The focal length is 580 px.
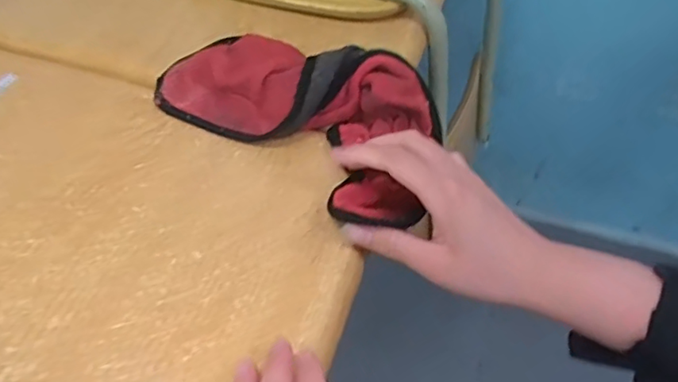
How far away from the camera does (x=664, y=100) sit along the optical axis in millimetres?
1012

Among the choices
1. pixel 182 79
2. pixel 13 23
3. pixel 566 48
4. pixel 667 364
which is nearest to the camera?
pixel 667 364

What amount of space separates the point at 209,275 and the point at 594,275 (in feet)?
0.728

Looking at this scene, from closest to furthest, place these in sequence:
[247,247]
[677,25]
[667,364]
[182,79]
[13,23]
[667,364] < [247,247] < [182,79] < [13,23] < [677,25]

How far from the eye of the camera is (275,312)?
1.097 feet

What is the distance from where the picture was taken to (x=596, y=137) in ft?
3.625

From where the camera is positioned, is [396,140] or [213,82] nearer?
[396,140]

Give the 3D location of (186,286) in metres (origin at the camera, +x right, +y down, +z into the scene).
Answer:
(-0.090, 0.057, 0.344)

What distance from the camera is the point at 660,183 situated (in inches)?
43.92

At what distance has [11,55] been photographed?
1.616 feet

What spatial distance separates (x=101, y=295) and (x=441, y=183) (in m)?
0.209

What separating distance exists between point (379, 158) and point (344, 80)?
0.355 feet

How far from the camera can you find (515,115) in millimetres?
1124

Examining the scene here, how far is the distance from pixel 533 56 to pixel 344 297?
82.8 centimetres

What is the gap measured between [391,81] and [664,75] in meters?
0.781

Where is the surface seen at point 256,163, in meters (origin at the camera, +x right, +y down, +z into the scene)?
(-0.059, -0.019, 0.412)

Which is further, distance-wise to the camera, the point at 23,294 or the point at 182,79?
the point at 182,79

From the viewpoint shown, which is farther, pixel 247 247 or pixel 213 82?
pixel 213 82

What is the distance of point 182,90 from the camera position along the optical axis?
1.494ft

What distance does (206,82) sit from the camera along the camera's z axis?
46.0cm

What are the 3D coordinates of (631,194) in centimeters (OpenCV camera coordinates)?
(58.1, 0.8, 115.1)

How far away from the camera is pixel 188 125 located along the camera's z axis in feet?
1.442
